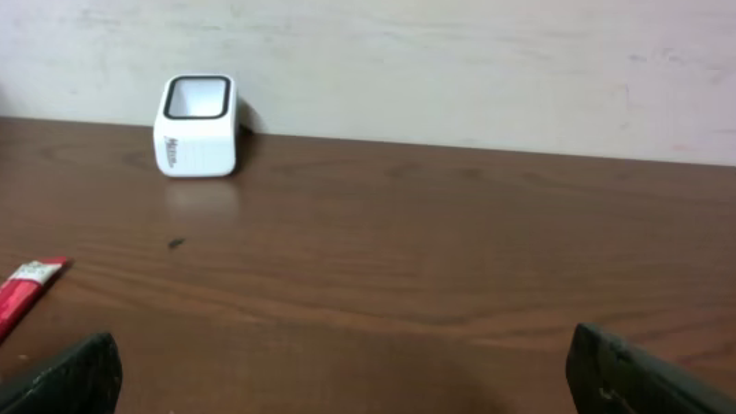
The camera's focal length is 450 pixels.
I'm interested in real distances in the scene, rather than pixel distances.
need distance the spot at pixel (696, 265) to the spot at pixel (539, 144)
approx 23.9 centimeters
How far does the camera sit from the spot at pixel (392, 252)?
That's 40.0 centimeters.
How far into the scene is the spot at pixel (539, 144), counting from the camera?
I'd say 59.8 centimeters.
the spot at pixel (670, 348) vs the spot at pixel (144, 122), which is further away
The spot at pixel (144, 122).
